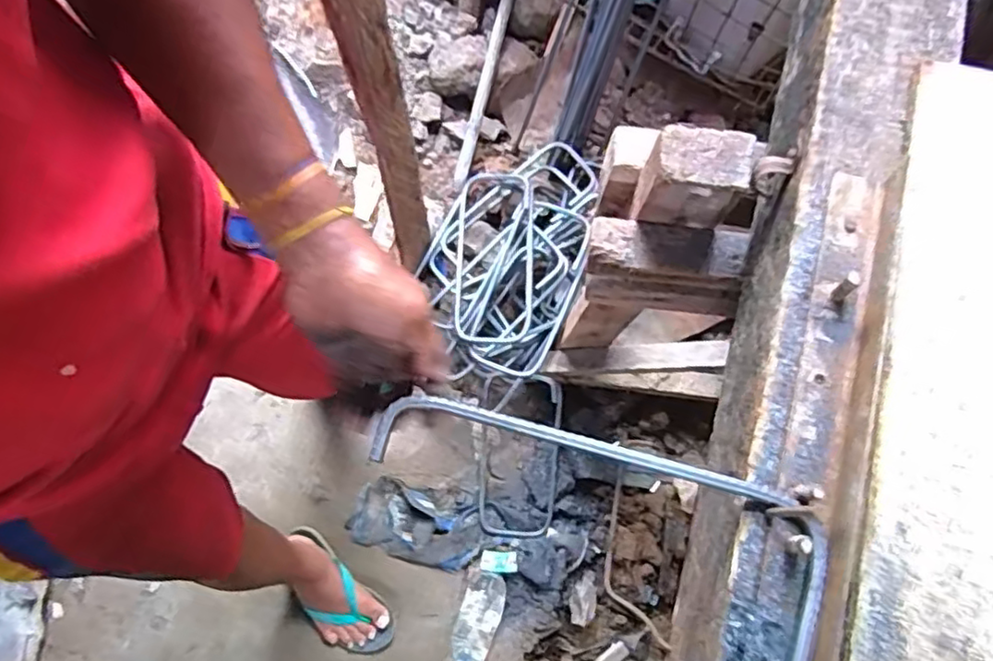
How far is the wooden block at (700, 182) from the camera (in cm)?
54.4
